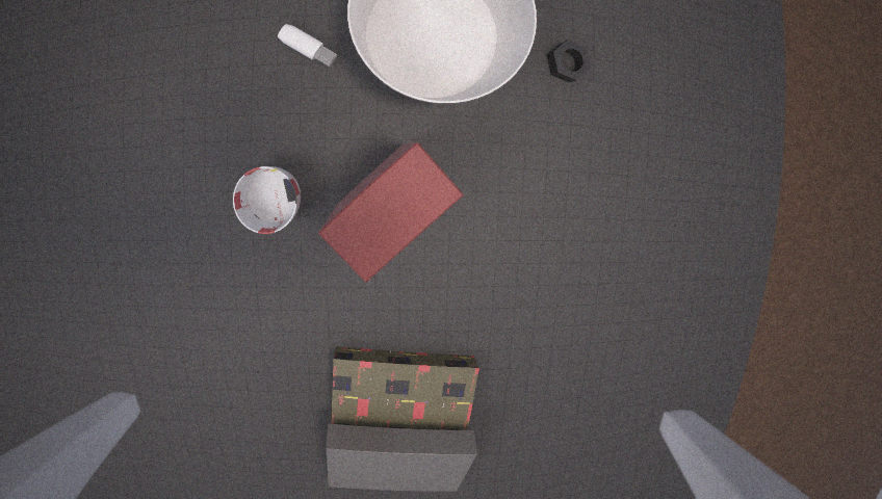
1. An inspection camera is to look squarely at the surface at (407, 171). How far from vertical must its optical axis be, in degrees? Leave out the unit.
0
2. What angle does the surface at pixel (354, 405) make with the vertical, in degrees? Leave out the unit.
90
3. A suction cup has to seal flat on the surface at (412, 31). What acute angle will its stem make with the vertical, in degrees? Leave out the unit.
0
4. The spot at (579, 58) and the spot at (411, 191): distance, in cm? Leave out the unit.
22.4
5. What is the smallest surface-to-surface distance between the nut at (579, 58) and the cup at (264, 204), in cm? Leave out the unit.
23.5
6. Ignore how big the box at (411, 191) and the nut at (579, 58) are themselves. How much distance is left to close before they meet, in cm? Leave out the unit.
13.9
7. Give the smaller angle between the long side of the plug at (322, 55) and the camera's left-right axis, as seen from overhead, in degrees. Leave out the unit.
33
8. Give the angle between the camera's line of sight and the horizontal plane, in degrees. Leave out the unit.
75
